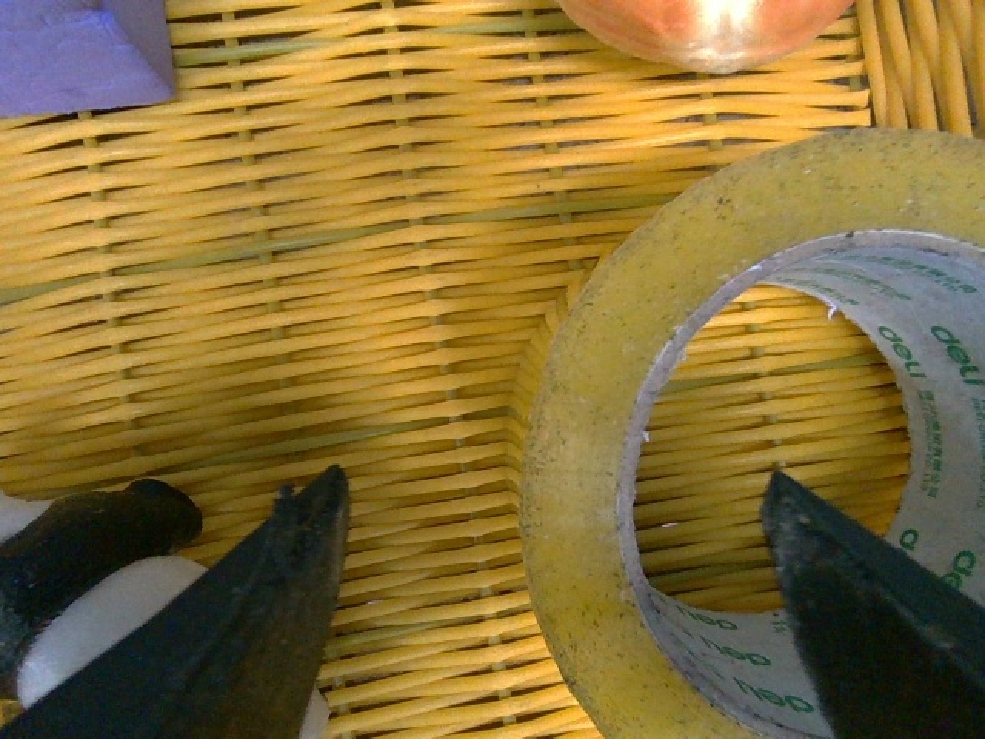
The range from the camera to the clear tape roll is four inches.
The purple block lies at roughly four inches from the camera.
